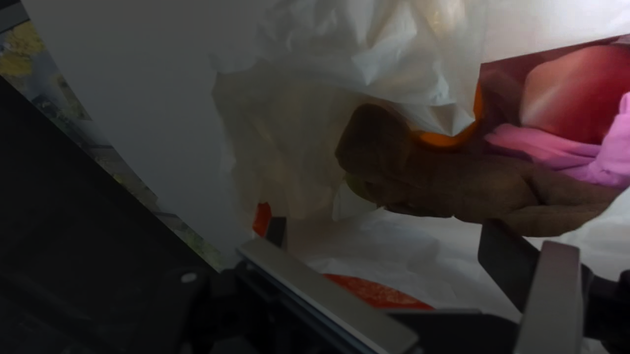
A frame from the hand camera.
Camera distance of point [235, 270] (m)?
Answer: 0.112 m or so.
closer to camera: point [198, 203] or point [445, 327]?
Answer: Point [445, 327] is in front.
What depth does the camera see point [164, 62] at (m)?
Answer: Around 0.386 m.
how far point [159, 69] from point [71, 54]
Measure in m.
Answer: Around 0.132 m, point to point.
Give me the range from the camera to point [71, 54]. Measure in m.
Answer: Estimated at 0.436 m.
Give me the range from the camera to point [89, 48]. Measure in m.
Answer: It's roughly 0.416 m from the lens.
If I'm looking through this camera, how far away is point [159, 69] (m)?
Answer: It's 0.397 m away.
